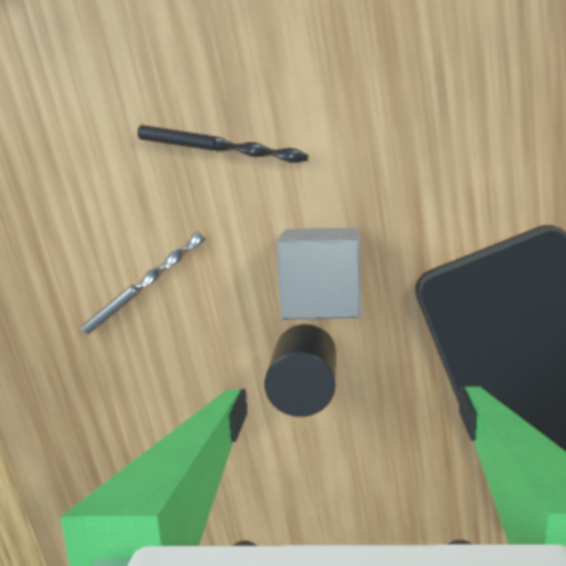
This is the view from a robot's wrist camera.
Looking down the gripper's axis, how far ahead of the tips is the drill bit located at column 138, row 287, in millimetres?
95

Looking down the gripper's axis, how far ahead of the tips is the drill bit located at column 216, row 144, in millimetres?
96

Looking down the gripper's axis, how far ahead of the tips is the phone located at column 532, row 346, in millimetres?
97

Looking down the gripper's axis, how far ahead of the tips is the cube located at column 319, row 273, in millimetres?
68

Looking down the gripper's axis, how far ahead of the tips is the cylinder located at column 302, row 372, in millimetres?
66

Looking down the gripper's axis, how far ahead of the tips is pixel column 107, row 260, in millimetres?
100

